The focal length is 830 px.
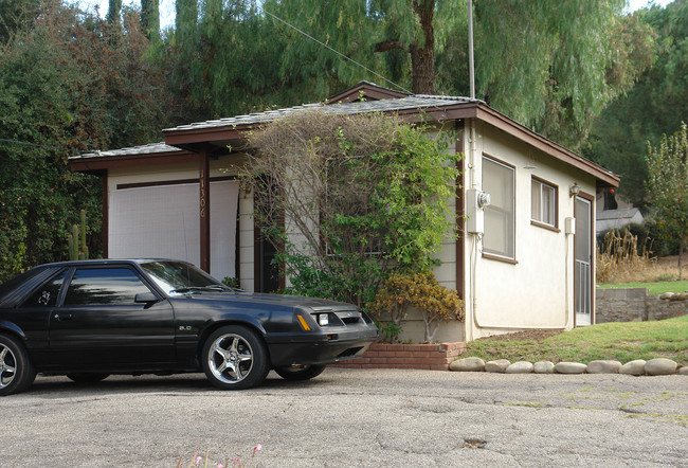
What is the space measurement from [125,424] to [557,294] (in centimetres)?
1038

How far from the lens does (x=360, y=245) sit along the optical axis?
11547 mm

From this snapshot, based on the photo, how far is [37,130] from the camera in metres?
21.5

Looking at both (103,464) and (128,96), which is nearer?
(103,464)

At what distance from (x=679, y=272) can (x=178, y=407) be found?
20235mm

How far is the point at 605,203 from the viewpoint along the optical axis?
44594 mm

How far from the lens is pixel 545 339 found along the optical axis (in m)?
11.3

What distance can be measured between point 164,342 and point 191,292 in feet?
2.13

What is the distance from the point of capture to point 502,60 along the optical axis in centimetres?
1925

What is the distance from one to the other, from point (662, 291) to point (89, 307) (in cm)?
1514

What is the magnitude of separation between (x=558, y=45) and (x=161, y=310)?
14.0 metres

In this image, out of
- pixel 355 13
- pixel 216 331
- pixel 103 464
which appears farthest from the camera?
pixel 355 13

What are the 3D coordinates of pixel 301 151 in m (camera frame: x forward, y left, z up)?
(11.24, 0.58, 1.11)

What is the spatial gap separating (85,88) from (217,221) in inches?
434

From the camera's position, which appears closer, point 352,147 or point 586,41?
point 352,147

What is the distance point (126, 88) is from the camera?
82.0 ft

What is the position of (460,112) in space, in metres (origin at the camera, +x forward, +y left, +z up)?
(11.22, -1.58, 1.64)

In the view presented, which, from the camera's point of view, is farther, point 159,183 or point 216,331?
point 159,183

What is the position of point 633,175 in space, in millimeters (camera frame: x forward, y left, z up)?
(36250, -12672, 2571)

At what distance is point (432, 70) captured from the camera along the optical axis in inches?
797

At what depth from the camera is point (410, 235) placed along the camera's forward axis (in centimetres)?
1087

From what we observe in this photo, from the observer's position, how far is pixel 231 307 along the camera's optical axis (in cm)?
849

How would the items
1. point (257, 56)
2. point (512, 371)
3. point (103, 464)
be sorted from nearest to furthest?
point (103, 464)
point (512, 371)
point (257, 56)
